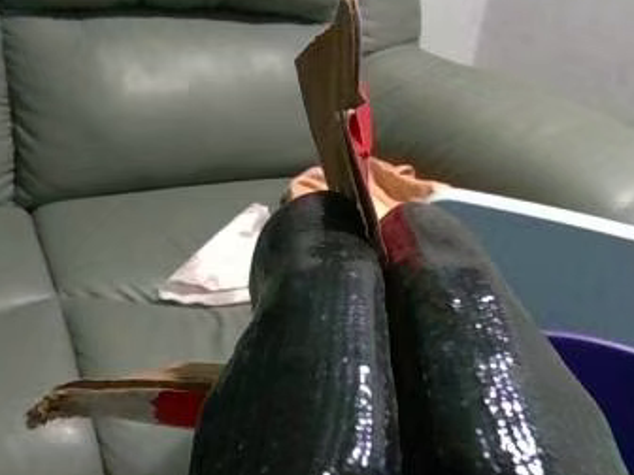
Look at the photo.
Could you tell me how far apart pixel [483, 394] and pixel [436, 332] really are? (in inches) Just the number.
0.3

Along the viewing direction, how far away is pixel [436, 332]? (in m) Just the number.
0.067

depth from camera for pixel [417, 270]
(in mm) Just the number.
76

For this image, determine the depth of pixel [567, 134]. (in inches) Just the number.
37.9

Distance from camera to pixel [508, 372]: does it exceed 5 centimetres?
Yes.

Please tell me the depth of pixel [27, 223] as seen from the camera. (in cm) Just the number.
92.4

